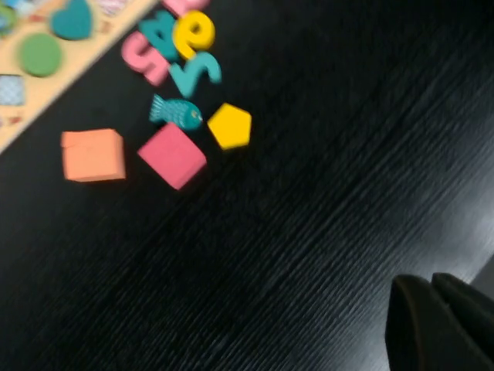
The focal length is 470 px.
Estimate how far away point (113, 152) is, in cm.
35.9
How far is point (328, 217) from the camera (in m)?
0.388
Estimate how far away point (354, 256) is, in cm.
38.5
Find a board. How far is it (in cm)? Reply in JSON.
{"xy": [35, 13], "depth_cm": 39.9}
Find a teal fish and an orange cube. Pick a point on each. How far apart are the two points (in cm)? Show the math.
Teal fish: at (181, 112), depth ≈ 38.2 cm
Orange cube: at (93, 152), depth ≈ 35.9 cm
Difference in the image plane ≈ 7.2 cm
Depth difference = 38.2 - 35.9 = 2.3 cm
Total distance = √(difference in the image plane² + depth difference²) = √(7.2² + 2.3²) = 7.6 cm
